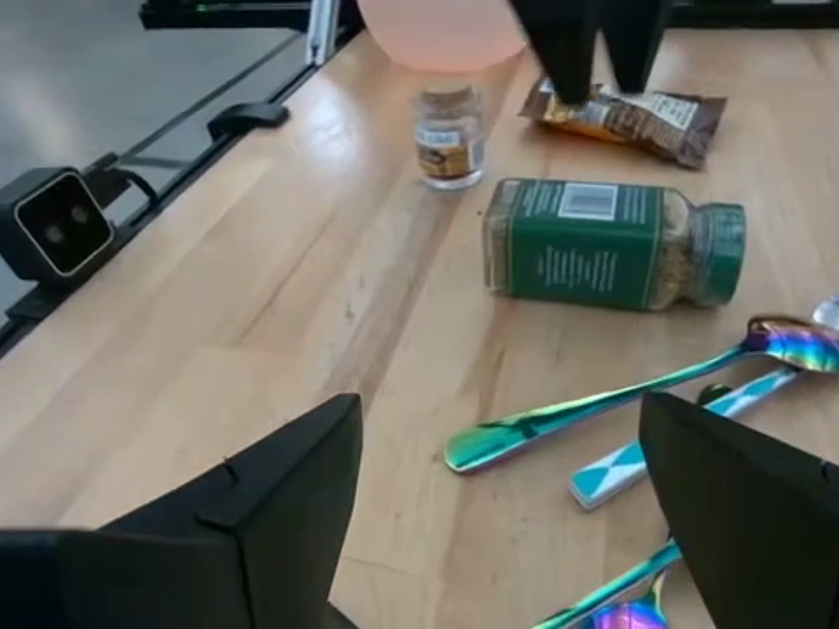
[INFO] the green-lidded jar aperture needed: 5 centimeters
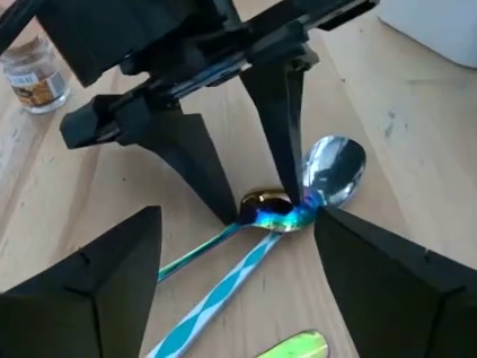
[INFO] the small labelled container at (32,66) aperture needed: 4 centimeters
